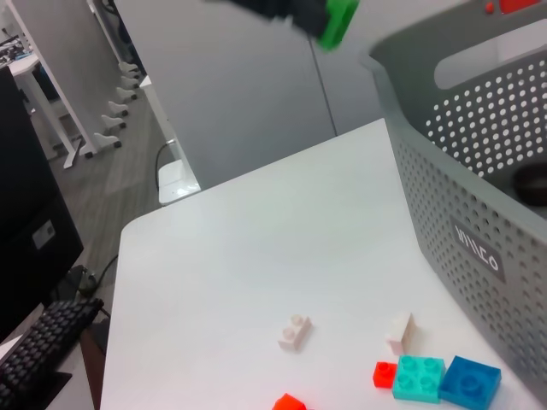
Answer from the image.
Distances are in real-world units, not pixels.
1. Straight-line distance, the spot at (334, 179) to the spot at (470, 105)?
21 centimeters
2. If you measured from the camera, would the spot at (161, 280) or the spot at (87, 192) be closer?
The spot at (161, 280)
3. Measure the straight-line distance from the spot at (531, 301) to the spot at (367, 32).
60 centimeters
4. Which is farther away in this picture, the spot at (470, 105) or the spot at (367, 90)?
The spot at (367, 90)
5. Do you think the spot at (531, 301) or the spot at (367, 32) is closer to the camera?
The spot at (531, 301)
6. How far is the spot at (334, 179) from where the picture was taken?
63 centimeters
